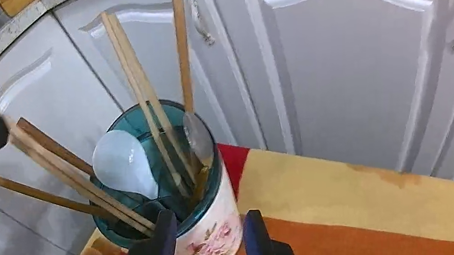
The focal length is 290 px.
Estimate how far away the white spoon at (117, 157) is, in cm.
25.9
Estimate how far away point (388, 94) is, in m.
0.436
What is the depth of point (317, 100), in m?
0.530
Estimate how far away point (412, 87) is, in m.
0.396
